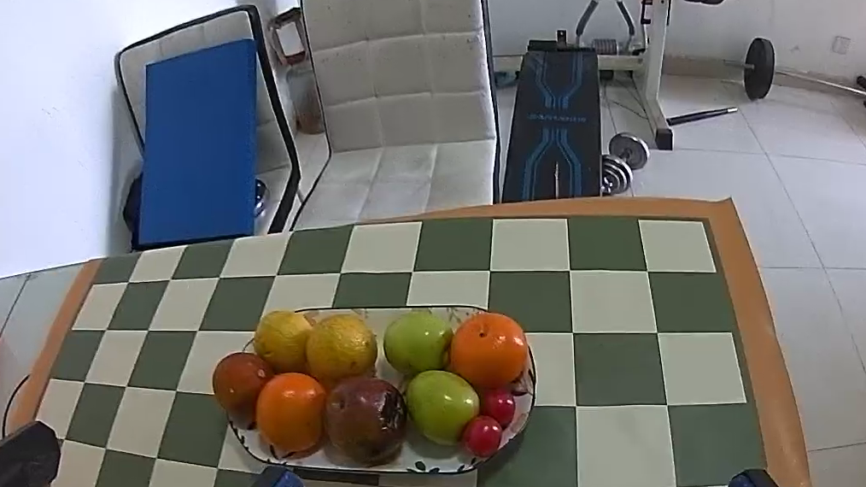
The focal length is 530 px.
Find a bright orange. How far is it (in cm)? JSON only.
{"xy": [490, 354], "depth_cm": 40.2}
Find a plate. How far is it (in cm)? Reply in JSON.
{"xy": [419, 458], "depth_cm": 40.0}
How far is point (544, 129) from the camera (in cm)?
159.6
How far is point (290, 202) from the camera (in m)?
1.123
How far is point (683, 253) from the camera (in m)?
0.532
